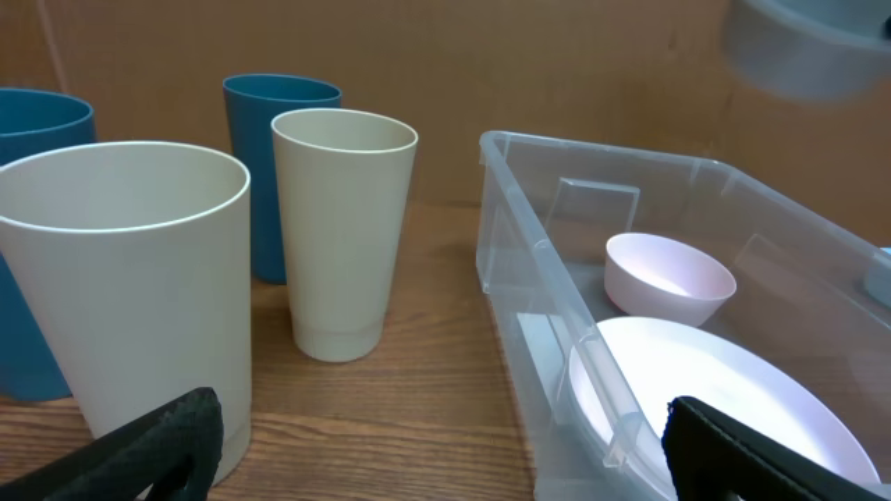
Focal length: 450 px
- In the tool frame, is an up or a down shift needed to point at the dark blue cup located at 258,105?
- Up.
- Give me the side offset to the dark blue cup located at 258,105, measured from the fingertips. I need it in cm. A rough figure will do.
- 13 cm to the left.
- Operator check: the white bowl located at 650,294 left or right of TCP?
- Right.
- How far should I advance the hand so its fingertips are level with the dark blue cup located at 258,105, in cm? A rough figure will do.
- 26 cm.
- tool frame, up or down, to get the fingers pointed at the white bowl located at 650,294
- Down.
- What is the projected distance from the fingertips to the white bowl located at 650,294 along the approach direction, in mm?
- 274 mm.
